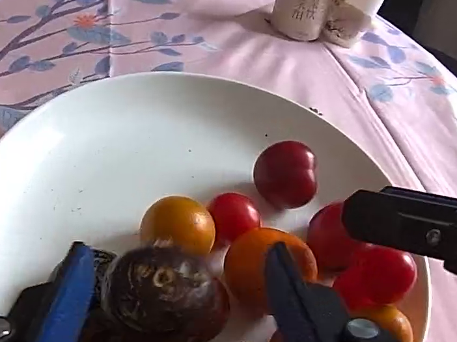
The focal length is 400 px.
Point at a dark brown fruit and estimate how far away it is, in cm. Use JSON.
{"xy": [159, 289], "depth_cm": 14.8}
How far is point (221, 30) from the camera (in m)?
0.439
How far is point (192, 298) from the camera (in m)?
0.151
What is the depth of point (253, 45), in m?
0.422
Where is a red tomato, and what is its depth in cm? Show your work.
Position in the image: (286, 169)
Endpoints: (283, 141), (285, 207)
Apparent size = √((285 - 283)² + (207 - 141)²) = 66 px
Actual size ≈ 4.0 cm
Depth = focal length · actual size / apparent size = 400 · 4.0 / 66 = 24.2 cm
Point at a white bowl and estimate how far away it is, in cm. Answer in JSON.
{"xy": [80, 169], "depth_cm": 24.1}
